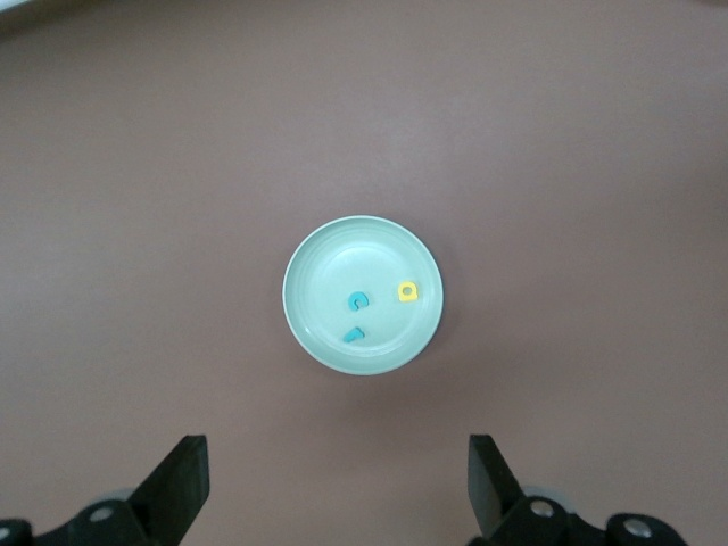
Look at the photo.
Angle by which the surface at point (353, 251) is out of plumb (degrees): 87
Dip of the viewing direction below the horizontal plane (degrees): 82
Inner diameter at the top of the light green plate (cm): 18
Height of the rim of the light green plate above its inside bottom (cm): 2
